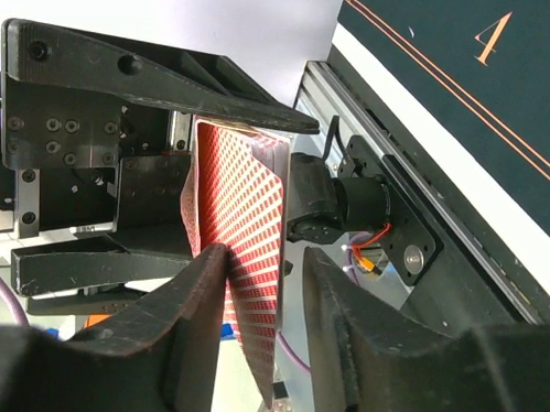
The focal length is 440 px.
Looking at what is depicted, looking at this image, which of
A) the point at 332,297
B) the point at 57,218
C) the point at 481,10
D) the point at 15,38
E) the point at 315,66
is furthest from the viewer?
the point at 315,66

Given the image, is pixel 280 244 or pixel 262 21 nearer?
pixel 280 244

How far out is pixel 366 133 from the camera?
0.546 m

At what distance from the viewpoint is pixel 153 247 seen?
0.206 metres

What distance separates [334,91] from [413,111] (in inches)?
7.11

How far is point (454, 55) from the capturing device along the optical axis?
0.403 m

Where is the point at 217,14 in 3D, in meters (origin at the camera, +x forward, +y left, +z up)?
(0.591, 0.079, 0.264)

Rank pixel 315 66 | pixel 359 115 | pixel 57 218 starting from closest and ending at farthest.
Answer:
pixel 57 218 → pixel 359 115 → pixel 315 66

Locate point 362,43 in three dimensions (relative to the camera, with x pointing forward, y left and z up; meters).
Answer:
(0.549, -0.111, 0.208)

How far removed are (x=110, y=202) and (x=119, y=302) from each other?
338 mm

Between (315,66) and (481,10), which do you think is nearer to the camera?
(481,10)

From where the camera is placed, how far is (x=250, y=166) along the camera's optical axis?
0.400 ft

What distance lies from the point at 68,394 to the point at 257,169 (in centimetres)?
8.7

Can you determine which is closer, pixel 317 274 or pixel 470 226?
pixel 317 274

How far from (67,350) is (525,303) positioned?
0.384 metres

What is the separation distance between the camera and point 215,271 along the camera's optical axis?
0.113 m

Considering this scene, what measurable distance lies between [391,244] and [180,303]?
0.429 meters

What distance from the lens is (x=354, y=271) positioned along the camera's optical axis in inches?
22.55

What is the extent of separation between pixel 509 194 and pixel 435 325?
15.5cm

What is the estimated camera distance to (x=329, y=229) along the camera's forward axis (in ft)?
1.451

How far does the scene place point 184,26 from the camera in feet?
1.937

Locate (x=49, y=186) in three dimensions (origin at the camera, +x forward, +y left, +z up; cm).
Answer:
(19.9, 10.4, 0.9)

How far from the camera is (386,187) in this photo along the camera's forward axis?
19.28 inches
